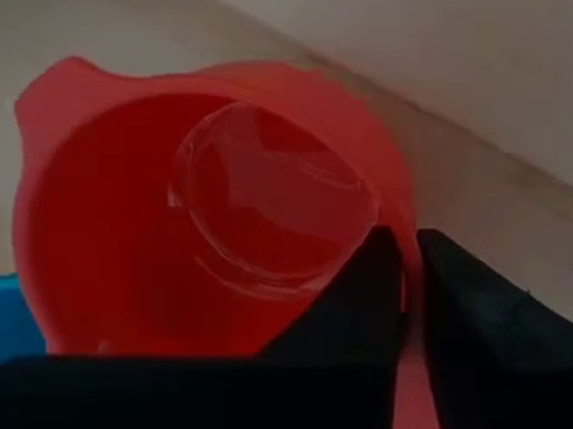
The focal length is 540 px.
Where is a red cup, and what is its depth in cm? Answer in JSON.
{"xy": [215, 177], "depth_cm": 13.1}
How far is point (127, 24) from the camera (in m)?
0.146
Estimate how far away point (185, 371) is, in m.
0.035
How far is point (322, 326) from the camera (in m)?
0.065
